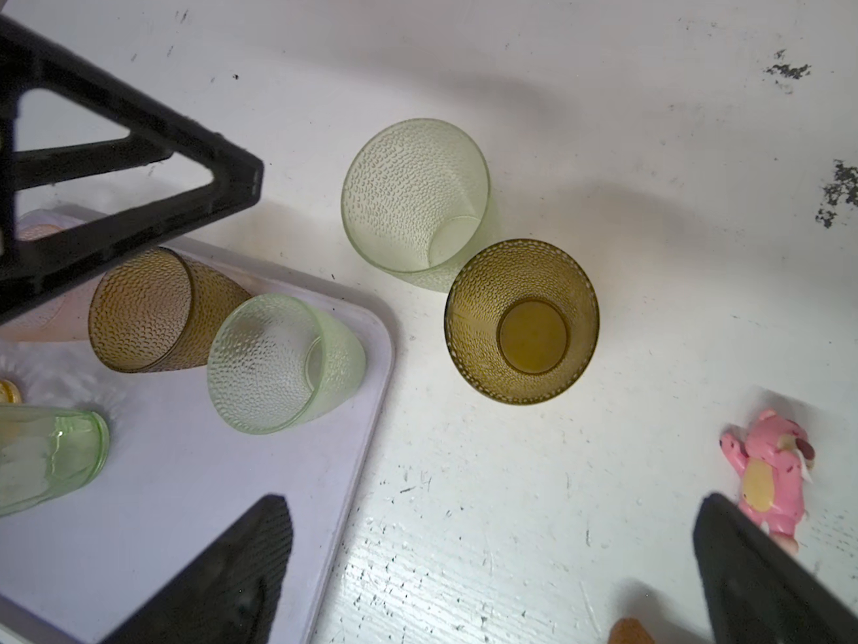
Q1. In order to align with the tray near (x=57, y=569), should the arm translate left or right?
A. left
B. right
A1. A

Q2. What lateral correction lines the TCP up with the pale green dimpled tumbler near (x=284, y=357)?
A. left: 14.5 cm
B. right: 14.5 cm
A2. A

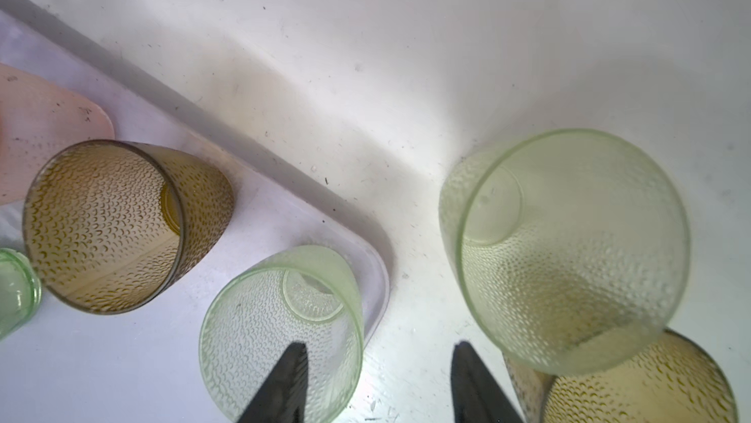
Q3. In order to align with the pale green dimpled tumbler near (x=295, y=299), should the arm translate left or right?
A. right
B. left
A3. B

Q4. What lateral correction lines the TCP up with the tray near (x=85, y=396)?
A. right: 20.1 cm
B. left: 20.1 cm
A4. B

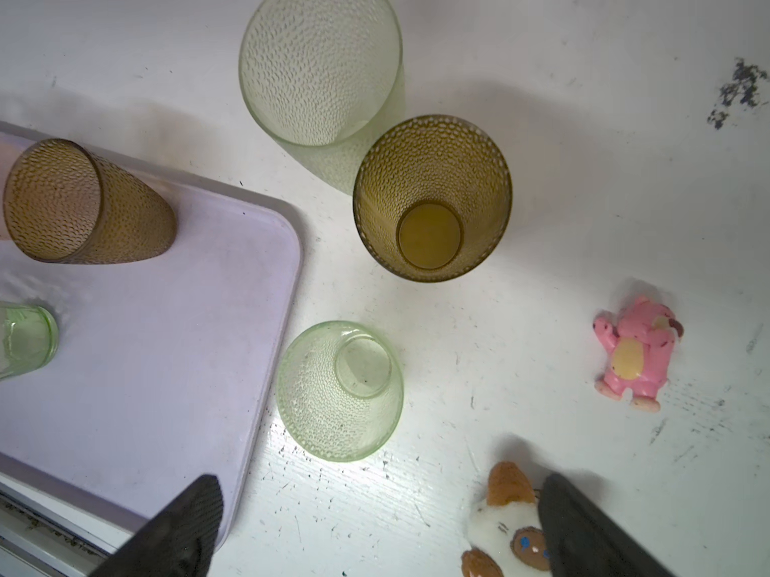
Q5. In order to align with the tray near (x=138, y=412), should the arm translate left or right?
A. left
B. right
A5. A

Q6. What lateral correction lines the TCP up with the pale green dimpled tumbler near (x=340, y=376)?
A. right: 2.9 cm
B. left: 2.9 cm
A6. B

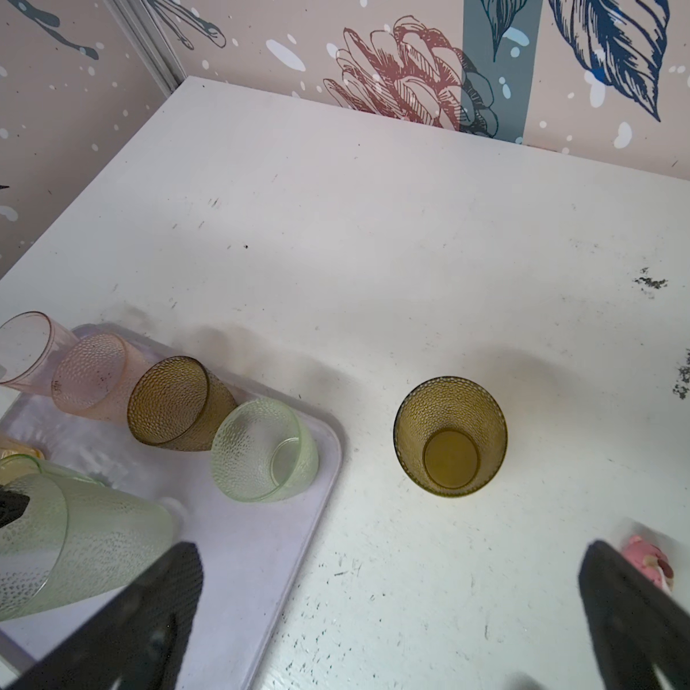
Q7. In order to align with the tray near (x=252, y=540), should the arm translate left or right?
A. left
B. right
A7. A

